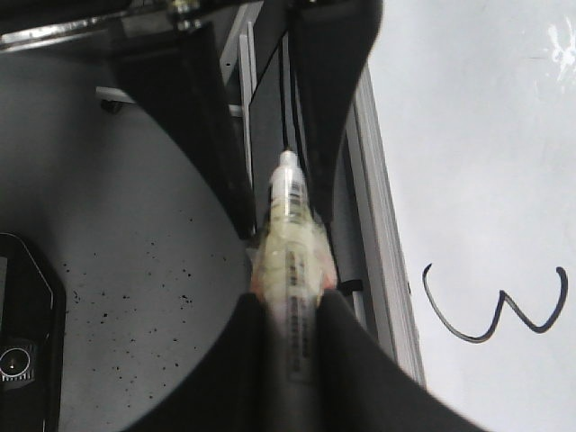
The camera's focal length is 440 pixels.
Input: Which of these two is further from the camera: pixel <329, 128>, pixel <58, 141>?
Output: pixel <58, 141>
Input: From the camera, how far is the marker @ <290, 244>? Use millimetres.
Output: 123
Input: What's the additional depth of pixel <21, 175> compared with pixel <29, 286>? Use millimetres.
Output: 171
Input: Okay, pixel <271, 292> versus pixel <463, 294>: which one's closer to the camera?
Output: pixel <271, 292>
